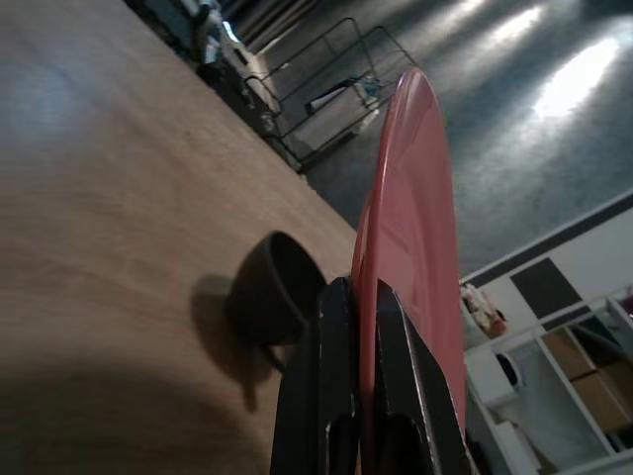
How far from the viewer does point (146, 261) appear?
0.854 feet

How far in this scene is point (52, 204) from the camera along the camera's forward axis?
21.7cm

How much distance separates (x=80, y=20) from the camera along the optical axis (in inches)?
13.73

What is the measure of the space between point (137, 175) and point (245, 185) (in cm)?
19.9

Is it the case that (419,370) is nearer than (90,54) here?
Yes

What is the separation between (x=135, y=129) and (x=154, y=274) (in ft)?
0.481

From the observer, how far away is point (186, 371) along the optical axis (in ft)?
0.786

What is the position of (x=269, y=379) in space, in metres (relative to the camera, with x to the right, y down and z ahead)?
(-0.036, 0.107, 0.301)

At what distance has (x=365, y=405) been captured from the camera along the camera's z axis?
70mm

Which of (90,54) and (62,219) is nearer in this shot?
(62,219)

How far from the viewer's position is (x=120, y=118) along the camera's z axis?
1.065 feet

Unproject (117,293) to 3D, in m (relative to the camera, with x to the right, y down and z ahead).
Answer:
(-0.113, 0.031, 0.224)

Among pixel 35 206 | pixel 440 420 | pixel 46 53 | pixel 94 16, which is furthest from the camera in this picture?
pixel 94 16

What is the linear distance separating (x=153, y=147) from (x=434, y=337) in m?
0.278

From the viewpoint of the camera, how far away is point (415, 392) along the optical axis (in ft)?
0.226

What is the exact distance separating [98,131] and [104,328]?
157 mm

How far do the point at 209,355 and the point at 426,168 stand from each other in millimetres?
181

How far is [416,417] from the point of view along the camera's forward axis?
0.066 metres

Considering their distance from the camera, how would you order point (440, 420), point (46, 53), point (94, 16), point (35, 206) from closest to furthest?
point (440, 420) < point (35, 206) < point (46, 53) < point (94, 16)

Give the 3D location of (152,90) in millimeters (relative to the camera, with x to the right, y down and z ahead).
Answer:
(-165, -148, 401)

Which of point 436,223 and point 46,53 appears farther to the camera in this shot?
point 46,53

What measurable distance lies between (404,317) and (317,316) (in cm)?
1.8

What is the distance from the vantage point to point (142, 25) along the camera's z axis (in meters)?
0.469
